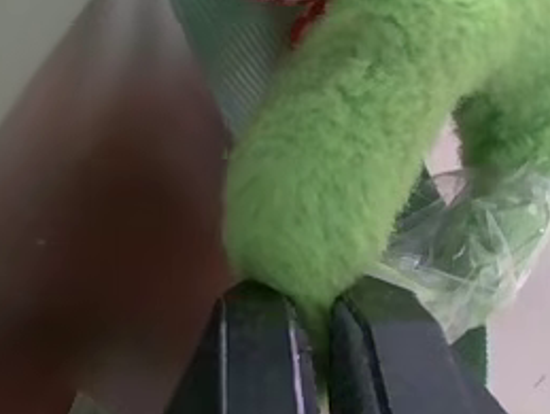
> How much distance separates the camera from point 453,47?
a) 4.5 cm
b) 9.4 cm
b)
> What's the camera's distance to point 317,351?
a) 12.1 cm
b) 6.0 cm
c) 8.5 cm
c)
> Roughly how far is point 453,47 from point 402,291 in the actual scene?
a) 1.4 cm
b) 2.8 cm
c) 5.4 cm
b)
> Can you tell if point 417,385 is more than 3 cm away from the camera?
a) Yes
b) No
a)
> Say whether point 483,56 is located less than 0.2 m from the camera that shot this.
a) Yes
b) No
a)
